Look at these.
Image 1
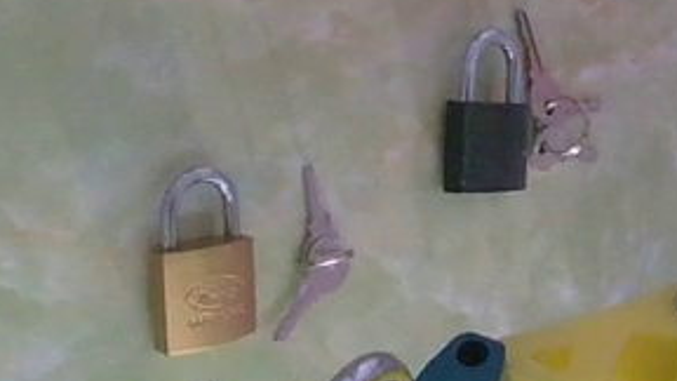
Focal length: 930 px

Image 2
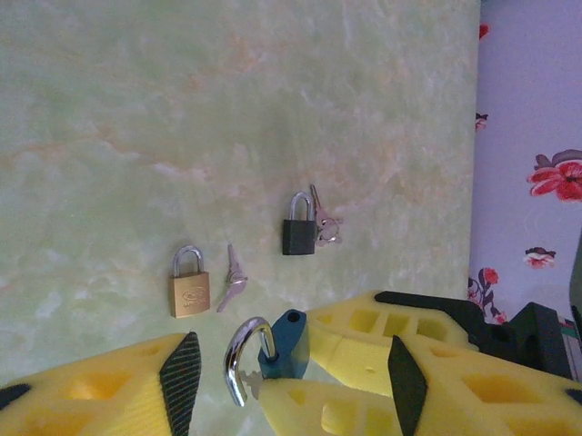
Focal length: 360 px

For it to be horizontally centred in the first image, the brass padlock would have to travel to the right.
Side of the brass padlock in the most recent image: left.
